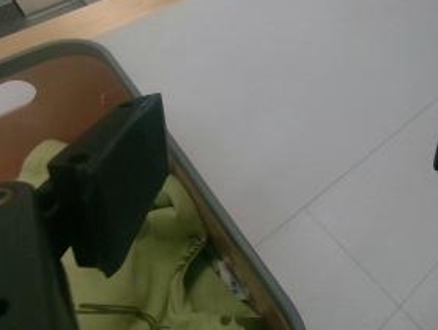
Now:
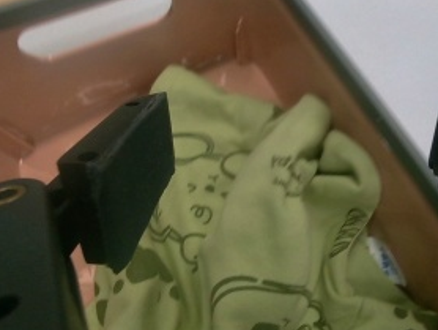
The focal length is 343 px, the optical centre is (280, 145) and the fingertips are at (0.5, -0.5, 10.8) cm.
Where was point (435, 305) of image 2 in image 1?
[265, 314]
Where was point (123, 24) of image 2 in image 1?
out of view
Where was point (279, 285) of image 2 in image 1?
[114, 307]
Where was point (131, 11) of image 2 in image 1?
[0, 101]
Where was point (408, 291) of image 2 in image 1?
[252, 305]
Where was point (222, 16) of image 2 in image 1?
[86, 93]
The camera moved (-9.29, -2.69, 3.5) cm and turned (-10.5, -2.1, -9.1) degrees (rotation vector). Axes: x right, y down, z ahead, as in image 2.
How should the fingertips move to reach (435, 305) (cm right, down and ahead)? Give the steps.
Match in image 1: (265, 314)
Lens distortion: small
Corrected for the turn = (265, 314) rotated by (10.5, 2.1, 9.1) degrees = (258, 238)
Parallax in x = 258 - 435 = -177 px
Pixels from centre = 258 - 280 = -22 px
Depth = (focal length * move right - pixels from centre * move ahead) / parallax = (343 * (-9.29) - (-22) * 3.5) / (-177) = (-3186.47 - (-77)) / (-177) = -3109.47 / (-177) = 17.6 cm
Right of the camera ~ 8.1 cm
Down from the camera ~ 8.3 cm
Offset = (right, down, depth) - fingertips = (8.1, 8.3, 17.6) - (0.5, -0.5, 10.8) = (7.6, 8.8, 6.8) cm
Between the fingers? no
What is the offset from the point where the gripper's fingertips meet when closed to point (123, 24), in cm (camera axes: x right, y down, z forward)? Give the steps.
Match in image 1: out of view, so can't triangulate
Estimated depth ~ 20.7 cm
Right of the camera = (x - centre x) * depth / focal length = (123 - 280) * 20.7 / 343 = -9.5 cm
Down from the camera = (y - centre y) * depth / focal length = (24 - 145) * 20.7 / 343 = -7.3 cm
Offset = (right, down, depth) - fingertips = (-9.5, -7.3, 20.7) - (0.5, -0.5, 10.8) = (-10.0, -6.8, 9.9) cm
Between the fingers? no
